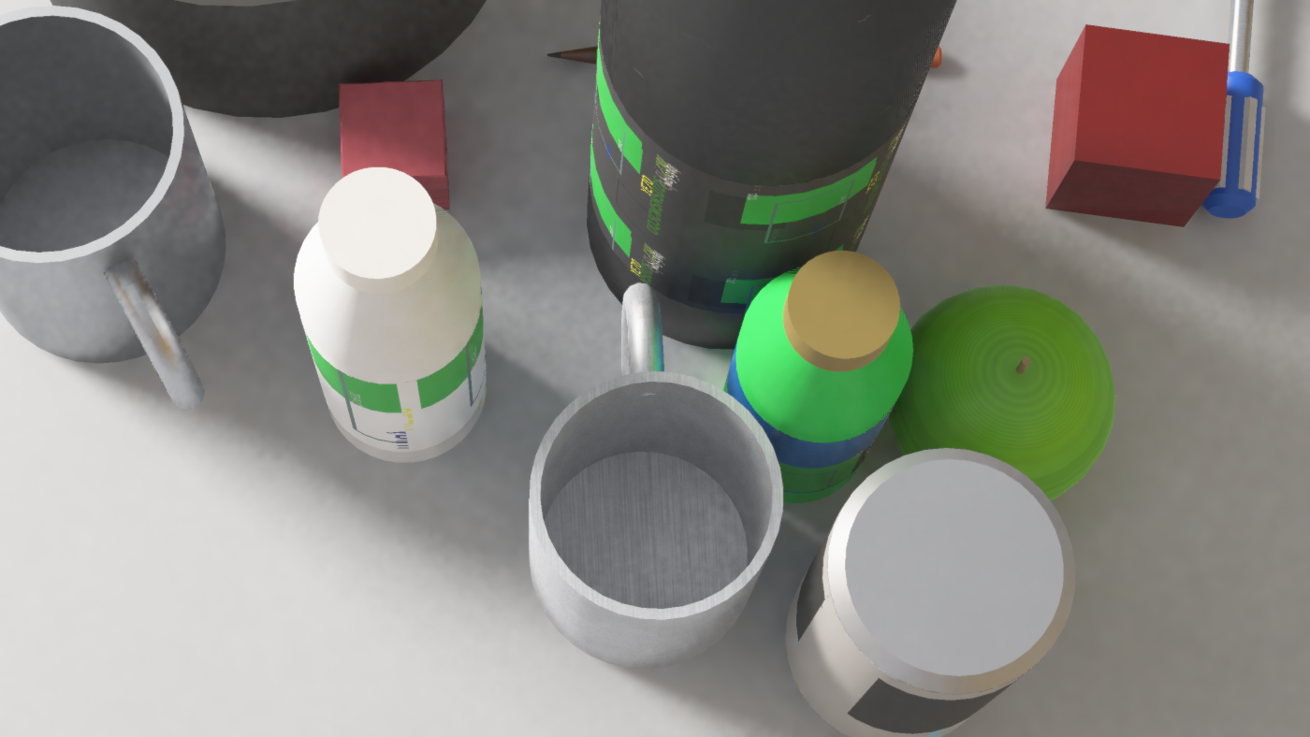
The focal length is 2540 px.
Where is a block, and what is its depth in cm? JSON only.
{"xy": [1138, 125], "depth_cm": 78.5}
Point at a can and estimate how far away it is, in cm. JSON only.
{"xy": [929, 596], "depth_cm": 66.4}
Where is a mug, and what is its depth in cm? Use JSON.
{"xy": [650, 507], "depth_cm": 78.8}
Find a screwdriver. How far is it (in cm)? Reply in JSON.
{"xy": [1240, 124], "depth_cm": 81.6}
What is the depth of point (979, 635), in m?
0.66
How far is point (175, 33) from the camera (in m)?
0.75
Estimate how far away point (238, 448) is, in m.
0.79
